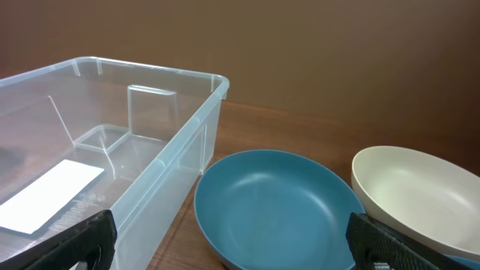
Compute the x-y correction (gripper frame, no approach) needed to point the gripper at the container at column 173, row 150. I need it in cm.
left by 5.5 centimeters; down by 2.7 centimeters
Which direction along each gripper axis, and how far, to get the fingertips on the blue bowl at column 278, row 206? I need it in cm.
right by 5.5 centimeters; down by 15.9 centimeters; forward by 19.3 centimeters
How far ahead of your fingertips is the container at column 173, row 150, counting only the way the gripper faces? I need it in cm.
about 11.0 centimeters
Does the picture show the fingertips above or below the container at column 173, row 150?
below
